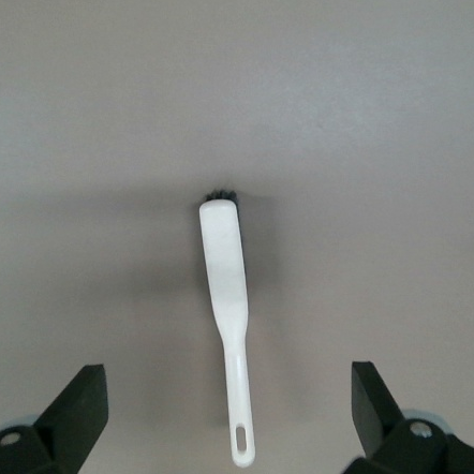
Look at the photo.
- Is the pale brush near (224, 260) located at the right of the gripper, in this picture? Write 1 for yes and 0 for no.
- 0
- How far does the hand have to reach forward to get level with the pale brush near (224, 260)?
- ~28.0cm
